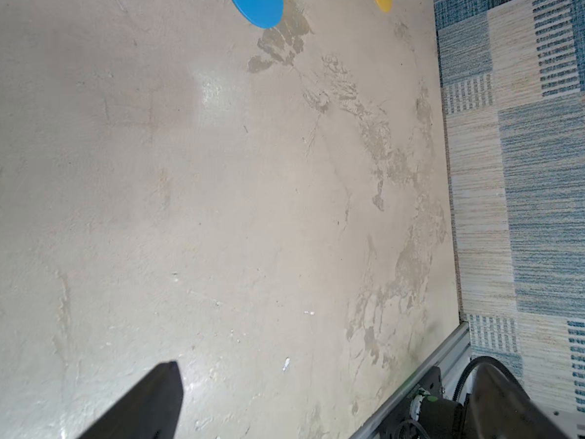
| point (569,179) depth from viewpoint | 581 millimetres |
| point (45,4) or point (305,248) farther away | Point (305,248) |
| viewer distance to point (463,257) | 735 millimetres |
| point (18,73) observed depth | 188 millimetres |
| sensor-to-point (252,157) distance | 300 millimetres |
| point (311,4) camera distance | 369 millimetres |
